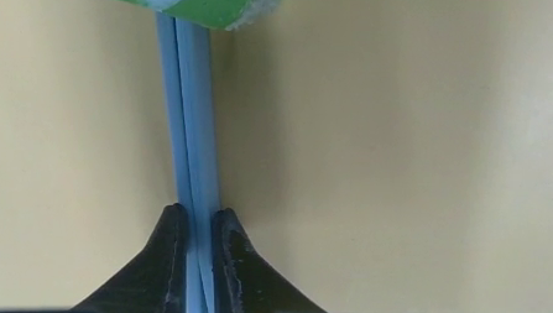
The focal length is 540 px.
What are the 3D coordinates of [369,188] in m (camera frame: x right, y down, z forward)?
(0.023, 0.008, 0.139)

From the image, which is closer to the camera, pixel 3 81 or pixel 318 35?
pixel 318 35

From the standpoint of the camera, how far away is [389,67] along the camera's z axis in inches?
5.06

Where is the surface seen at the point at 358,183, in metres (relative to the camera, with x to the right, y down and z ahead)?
(0.020, 0.007, 0.139)

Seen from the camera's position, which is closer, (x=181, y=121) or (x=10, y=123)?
(x=181, y=121)

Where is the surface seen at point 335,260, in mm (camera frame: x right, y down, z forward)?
(15, 28, 147)

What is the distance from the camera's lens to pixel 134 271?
0.094 m

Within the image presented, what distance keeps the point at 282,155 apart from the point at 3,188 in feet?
0.320

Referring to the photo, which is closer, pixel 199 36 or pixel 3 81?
pixel 199 36

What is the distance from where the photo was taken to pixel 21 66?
0.154m

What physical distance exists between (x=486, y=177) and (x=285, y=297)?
0.222 ft

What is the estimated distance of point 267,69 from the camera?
0.136m

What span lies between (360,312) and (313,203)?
0.034 m

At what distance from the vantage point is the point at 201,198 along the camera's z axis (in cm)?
14.0

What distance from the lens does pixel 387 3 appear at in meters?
0.124

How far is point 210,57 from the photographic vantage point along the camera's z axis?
0.453ft

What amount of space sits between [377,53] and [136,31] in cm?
6.3

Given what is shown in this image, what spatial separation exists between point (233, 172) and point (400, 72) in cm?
5.0

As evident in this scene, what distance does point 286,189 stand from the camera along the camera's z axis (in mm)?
144

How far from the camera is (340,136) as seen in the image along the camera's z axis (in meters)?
0.136

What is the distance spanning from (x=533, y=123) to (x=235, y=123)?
69 millimetres
